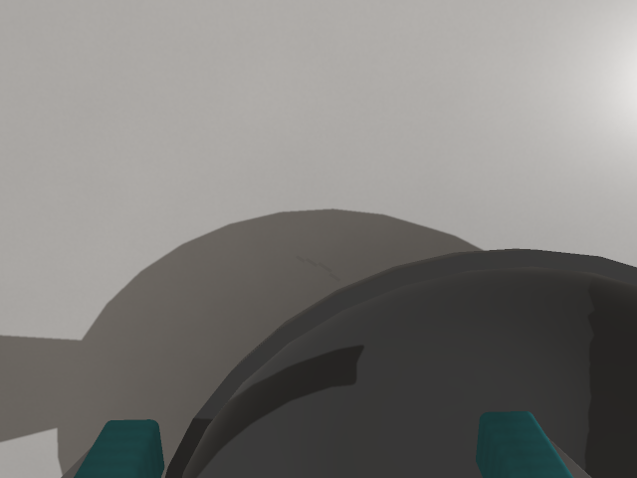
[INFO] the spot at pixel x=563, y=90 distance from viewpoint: 10.8 cm
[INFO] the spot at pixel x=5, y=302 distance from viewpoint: 11.5 cm
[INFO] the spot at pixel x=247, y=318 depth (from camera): 12.0 cm
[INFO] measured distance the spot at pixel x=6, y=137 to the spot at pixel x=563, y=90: 11.8 cm
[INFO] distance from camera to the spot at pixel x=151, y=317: 11.8 cm
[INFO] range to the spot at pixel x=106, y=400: 12.4 cm
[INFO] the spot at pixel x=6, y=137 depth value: 10.4 cm
